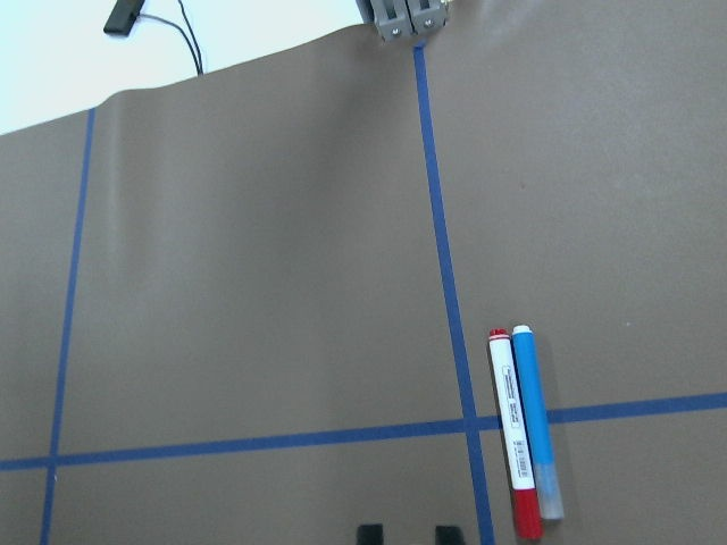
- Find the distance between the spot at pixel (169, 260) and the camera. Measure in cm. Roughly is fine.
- Its depth is about 54 cm.
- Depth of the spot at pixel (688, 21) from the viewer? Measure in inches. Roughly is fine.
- Close to 18 in.
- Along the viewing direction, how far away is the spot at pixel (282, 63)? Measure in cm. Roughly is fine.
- Close to 57 cm.
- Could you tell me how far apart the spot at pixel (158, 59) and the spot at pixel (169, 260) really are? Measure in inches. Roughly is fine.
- 17 in or so.
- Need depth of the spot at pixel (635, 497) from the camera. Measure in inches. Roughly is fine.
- Approximately 14 in.
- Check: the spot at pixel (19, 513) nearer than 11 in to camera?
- no
